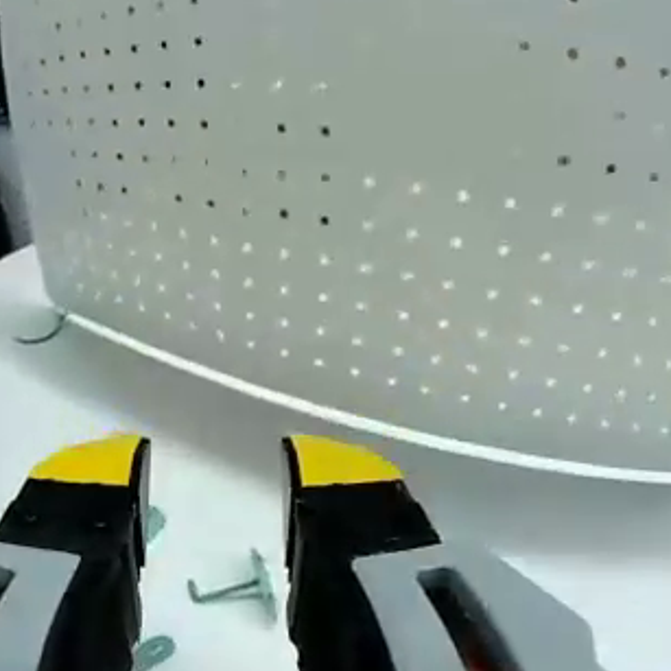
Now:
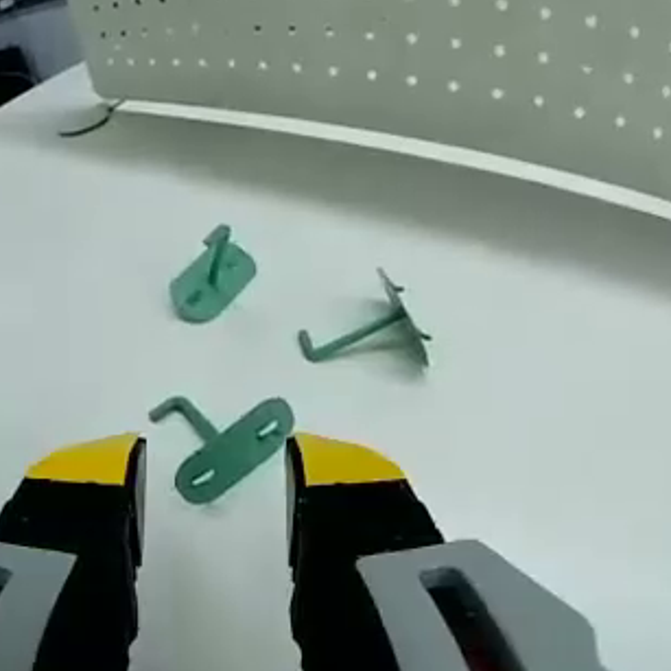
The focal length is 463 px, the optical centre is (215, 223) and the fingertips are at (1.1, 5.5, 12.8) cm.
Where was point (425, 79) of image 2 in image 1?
[363, 343]
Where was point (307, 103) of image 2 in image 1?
[248, 355]
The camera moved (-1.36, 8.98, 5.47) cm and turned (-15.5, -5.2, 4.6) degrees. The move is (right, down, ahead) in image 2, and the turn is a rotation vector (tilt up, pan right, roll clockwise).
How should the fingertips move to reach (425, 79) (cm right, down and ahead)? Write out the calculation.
In image 1: (363, 343)
Lens distortion: too large to triangulate
Estimated depth ≈ 24.0 cm
Right of the camera ≈ 12.2 cm
Down from the camera ≈ -8.3 cm
Offset = (right, down, depth) - fingertips = (12.2, -8.3, 24.0) - (1.1, 5.5, 12.8) = (11.1, -13.8, 11.2) cm
Is that point where the fingertips would close? no
